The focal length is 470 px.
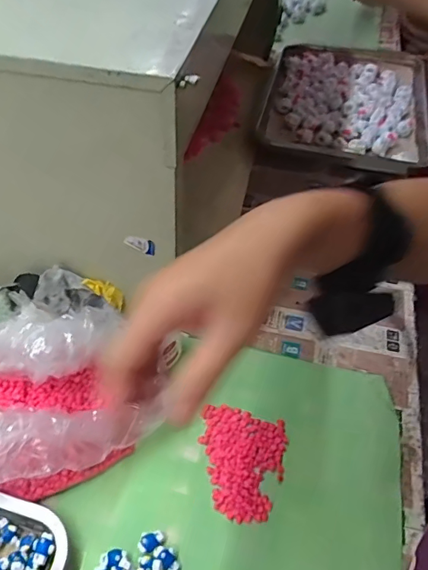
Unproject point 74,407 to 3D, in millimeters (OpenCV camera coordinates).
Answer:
(-131, 114, 425)

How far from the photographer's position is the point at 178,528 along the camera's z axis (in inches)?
15.18

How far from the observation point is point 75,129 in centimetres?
35.8

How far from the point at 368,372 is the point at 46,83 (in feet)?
1.273

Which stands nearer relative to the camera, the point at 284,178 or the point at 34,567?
the point at 34,567

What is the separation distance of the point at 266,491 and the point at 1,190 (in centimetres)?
36.1

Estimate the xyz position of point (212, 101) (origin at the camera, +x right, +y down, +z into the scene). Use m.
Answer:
(-0.004, -0.269, 0.703)

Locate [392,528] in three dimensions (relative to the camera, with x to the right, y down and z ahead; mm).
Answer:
(147, 203, 394)

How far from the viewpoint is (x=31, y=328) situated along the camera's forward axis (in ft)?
1.322

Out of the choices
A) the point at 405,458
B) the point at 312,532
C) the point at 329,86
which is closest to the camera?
the point at 312,532

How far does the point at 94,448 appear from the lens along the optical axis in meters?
0.374

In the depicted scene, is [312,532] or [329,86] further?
[329,86]

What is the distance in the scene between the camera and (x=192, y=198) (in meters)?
0.615

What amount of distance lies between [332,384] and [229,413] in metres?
0.107

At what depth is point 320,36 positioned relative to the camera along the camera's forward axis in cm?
88.2

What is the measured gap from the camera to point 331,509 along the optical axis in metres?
0.402

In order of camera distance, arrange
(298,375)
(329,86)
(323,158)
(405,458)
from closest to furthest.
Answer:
(405,458) < (298,375) < (323,158) < (329,86)

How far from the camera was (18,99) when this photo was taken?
0.347m

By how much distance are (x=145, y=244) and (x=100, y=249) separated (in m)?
0.052

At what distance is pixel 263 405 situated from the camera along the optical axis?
1.493ft

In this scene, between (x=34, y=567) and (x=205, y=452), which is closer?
(x=34, y=567)

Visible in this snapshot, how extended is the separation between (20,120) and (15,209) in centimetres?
9.9

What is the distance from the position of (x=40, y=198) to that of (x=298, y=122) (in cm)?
41.6
